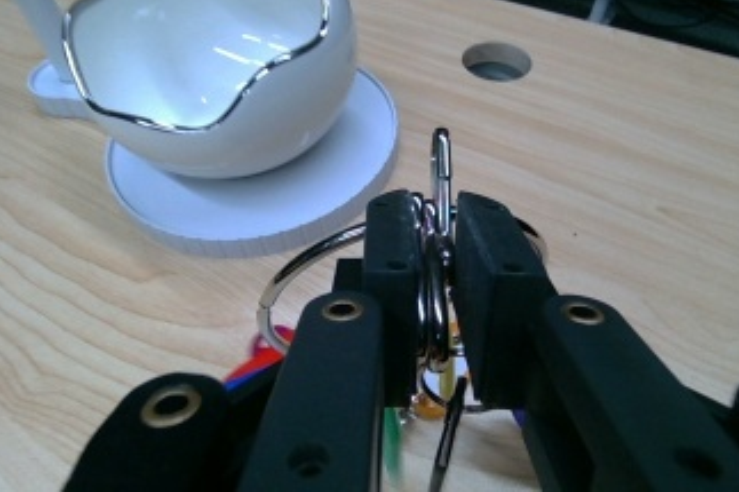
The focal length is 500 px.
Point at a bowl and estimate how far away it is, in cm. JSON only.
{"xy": [209, 35], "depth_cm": 29.4}
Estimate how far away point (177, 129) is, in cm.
20.7
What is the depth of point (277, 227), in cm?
24.5
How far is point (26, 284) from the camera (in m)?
0.24
